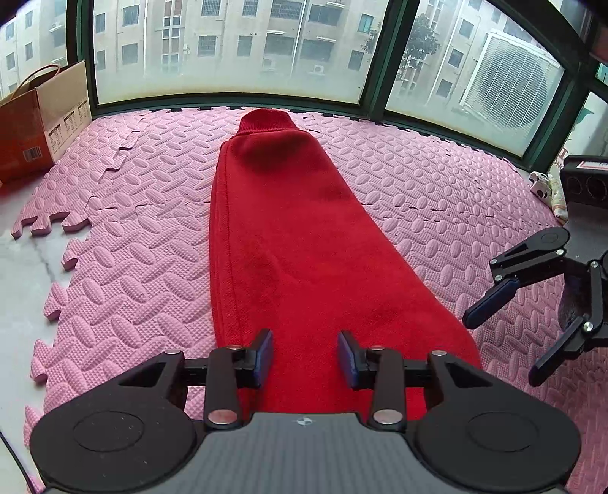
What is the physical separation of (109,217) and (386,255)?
26.5 centimetres

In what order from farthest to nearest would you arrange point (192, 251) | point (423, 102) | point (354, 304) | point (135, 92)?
point (423, 102)
point (135, 92)
point (192, 251)
point (354, 304)

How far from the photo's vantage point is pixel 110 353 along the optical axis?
0.155 meters

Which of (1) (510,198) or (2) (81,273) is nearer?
(2) (81,273)

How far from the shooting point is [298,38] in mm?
399

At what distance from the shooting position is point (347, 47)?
1.386 ft

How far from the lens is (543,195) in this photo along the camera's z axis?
482 mm

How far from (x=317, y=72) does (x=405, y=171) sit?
283 millimetres

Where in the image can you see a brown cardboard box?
(34,125)

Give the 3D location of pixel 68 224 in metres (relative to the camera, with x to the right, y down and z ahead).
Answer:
(-0.251, -0.046, 0.217)

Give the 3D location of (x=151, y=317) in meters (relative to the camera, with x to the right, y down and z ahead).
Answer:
(-0.111, 0.036, 0.180)

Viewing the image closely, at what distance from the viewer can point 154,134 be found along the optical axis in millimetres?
342

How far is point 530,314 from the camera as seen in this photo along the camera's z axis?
24.8cm

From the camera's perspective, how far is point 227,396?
0.219ft

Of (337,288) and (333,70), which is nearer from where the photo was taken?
(337,288)

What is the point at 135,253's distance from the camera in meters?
0.210

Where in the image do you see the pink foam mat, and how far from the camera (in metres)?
(437, 198), 0.357 metres

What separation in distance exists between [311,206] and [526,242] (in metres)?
0.202

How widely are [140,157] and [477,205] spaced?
19.21 inches

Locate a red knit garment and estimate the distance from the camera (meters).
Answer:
[289,236], 0.208 meters
